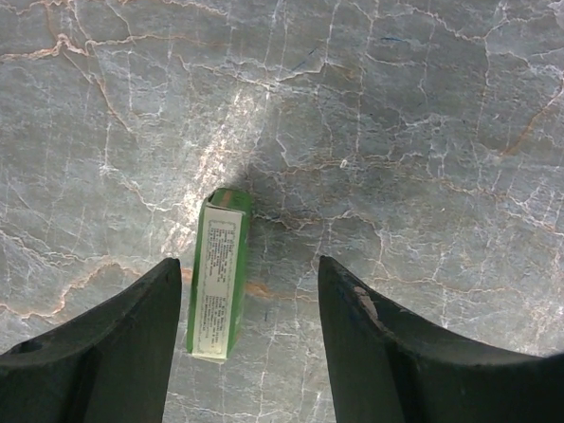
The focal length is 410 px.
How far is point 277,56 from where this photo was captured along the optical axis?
6.20 inches

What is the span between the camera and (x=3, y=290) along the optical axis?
0.608 ft

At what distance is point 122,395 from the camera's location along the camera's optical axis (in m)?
0.08

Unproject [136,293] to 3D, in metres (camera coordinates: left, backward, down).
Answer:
(0.038, -0.105, 0.021)

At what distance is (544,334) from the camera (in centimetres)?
17.5

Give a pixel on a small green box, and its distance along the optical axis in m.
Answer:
(217, 273), 0.141 m

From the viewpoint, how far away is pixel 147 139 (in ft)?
0.55

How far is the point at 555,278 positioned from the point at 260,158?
12.7cm

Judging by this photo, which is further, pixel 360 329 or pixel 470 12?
pixel 470 12

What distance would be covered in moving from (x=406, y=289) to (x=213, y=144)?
0.10 metres

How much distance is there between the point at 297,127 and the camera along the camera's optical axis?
163 millimetres

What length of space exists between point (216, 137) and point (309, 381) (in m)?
0.12

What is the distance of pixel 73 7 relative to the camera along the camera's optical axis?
157 mm

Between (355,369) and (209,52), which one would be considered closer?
(355,369)

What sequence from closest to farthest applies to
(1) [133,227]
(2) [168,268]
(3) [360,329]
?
1. (3) [360,329]
2. (2) [168,268]
3. (1) [133,227]

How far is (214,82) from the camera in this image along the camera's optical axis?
6.33 inches

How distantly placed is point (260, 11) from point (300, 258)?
98 mm

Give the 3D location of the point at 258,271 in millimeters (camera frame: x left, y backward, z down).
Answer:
(10, -176, 26)
